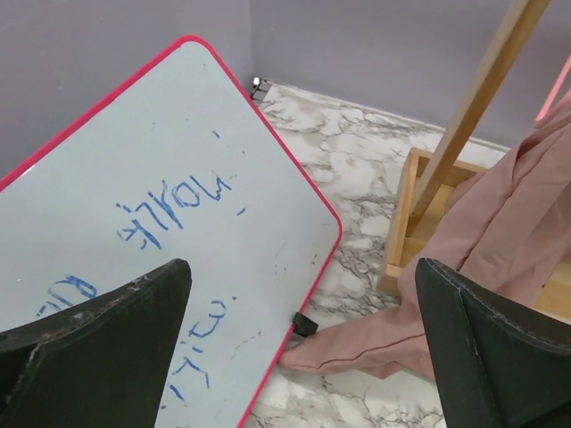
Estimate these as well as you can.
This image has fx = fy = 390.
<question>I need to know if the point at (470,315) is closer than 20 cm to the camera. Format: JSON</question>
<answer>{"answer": true}</answer>
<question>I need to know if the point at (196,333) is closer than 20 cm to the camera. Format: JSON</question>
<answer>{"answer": false}</answer>
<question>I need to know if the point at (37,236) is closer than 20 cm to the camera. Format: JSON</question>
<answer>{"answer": false}</answer>
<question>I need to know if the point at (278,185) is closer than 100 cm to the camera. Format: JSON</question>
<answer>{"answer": true}</answer>
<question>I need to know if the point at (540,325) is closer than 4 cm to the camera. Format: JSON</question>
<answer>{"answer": false}</answer>
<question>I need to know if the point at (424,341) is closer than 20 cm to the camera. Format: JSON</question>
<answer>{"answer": false}</answer>
